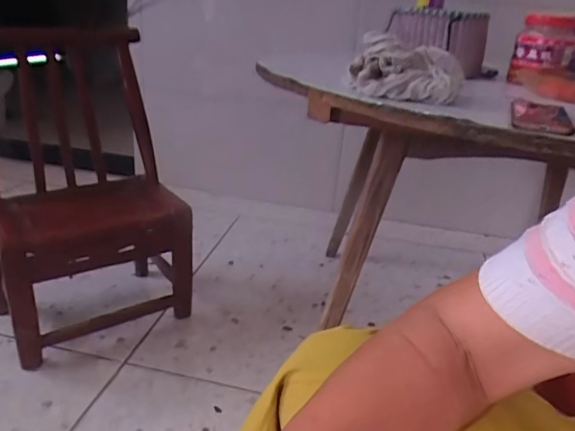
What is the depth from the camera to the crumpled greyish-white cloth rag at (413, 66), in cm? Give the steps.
Edges: (354, 58), (460, 90)
Actual size parallel to the image plane ≈ 15.9 cm
Size in the image = √((460 − 354)² + (90 − 58)²) = 111 px
Focal length ≈ 490 px
Distance = focal length × actual size / size in the image = 490 × 15.9 / 111 = 70.2 cm
